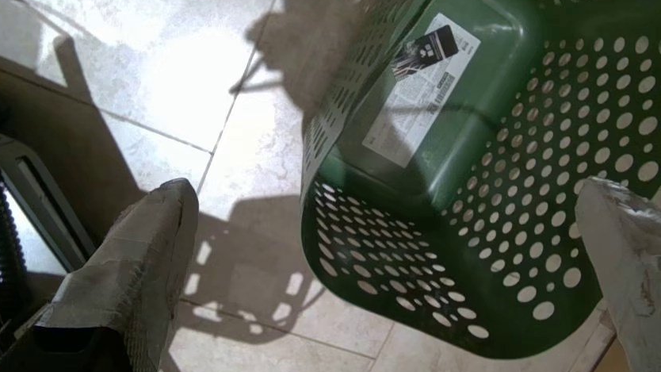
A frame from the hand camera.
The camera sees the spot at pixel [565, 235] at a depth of 48cm.
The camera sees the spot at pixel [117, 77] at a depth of 61cm.
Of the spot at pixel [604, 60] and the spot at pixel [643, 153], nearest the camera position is the spot at pixel [643, 153].
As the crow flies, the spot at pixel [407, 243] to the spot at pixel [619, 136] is 24cm.
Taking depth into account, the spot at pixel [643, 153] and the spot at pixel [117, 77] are 56cm apart.
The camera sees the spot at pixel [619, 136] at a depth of 46cm.
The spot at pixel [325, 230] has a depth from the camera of 50cm.
